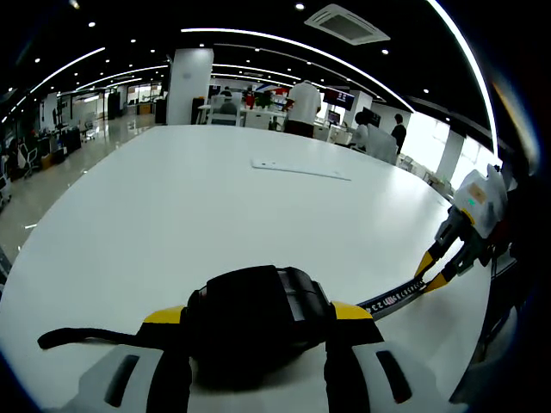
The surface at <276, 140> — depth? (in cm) Around 70.9 centimetres
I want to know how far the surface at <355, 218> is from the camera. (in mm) Around 310 millimetres
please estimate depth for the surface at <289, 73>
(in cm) Around 521.8 centimetres
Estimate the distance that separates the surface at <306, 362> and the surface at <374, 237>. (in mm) Around 238 millimetres
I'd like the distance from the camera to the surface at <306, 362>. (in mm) Around 113 millimetres
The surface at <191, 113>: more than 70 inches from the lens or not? Yes
